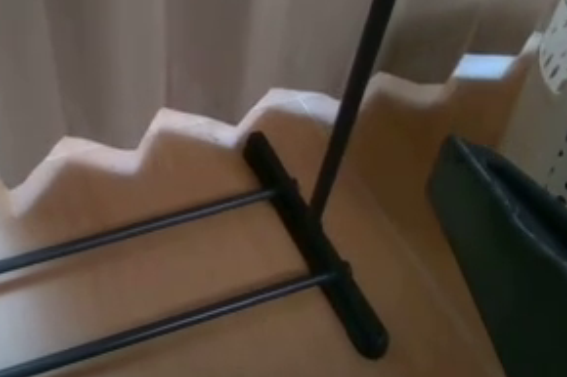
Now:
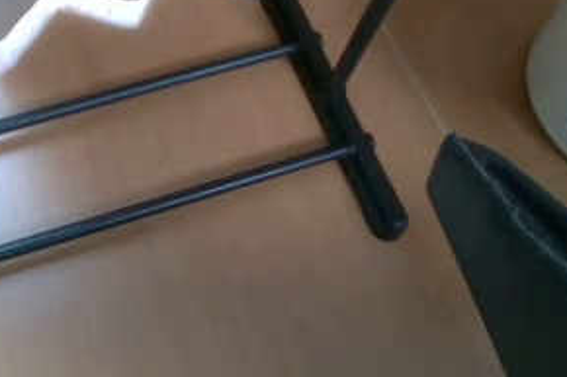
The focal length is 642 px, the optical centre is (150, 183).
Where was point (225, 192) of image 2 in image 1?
[219, 316]
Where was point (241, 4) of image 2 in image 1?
[225, 158]
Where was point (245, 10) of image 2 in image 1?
[229, 163]
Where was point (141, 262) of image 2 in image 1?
out of view
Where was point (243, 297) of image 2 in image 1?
out of view
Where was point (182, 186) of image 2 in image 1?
[180, 312]
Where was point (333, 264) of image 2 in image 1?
out of view
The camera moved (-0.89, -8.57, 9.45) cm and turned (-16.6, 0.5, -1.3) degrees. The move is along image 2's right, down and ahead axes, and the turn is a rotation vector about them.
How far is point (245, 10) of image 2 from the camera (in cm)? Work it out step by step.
Same point in image 1: (229, 163)
Lens distortion: small
With the camera's turn undone = (229, 163) rotated by (16.6, -0.5, 1.3) degrees = (230, -28)
Disparity in y = -28 - 10 = -38 px
Pixels from centre = -28 - 183 = -211 px
Depth = (focal length * move down - pixels from centre * move ahead) / disparity = (642 * (-8.57) - (-211) * 9.45) / (-38) = (-5501.94 - (-1993.95)) / (-38) = -3507.99 / (-38) = 92.3 cm
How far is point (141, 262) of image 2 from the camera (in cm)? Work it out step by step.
Same point in image 1: out of view, so can't triangulate
Depth ≈ 77.5 cm
